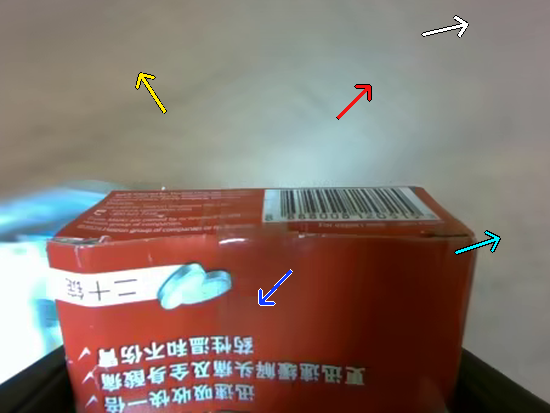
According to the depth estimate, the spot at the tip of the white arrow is 27 centimeters from the camera.
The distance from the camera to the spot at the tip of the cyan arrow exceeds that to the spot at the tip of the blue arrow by 19 centimeters.
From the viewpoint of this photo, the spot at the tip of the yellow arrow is 30 centimeters away.
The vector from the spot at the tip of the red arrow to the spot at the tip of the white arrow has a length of 7 centimeters.
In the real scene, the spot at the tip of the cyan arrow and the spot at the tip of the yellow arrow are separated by 28 centimeters, point to point.
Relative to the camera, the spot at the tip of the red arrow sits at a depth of 27 centimeters.
